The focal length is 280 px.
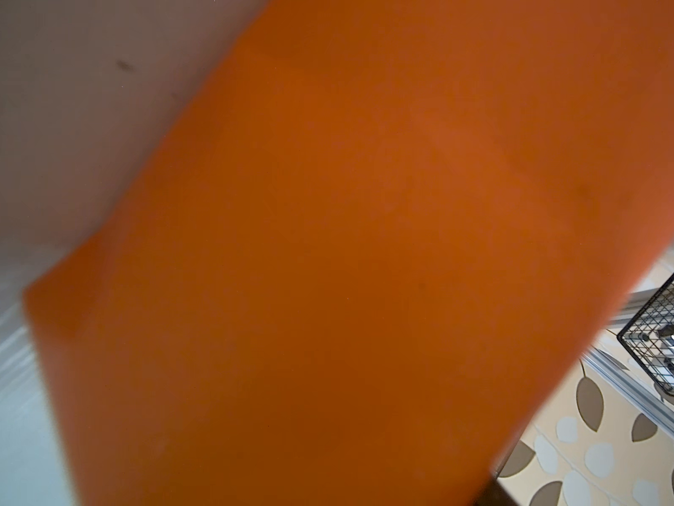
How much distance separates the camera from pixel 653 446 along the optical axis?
2.083ft

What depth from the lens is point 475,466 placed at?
0.060 m

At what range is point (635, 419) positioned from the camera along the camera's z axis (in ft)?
2.143

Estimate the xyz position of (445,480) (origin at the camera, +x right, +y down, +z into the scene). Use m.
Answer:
(0.026, 0.050, 0.065)

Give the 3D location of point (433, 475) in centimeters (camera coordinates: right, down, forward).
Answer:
(2.8, 6.1, 8.0)

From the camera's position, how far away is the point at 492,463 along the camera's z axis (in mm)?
65

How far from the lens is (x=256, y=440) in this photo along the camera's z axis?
0.070 m

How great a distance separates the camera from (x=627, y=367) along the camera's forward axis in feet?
2.076

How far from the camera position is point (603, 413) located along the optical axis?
0.661 m

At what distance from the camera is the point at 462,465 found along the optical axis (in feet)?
0.213

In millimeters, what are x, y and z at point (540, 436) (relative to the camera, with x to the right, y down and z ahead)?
(503, 423, 653)

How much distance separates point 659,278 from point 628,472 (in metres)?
0.529

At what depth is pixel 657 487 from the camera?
0.612 metres
